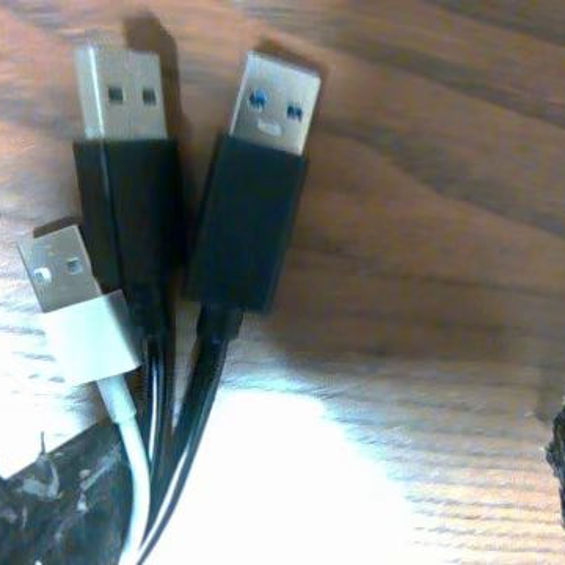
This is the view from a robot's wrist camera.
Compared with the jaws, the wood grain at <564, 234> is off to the right.
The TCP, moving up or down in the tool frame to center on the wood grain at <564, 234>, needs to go 39 millimeters up.
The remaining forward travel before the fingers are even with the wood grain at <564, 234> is 19 millimeters.
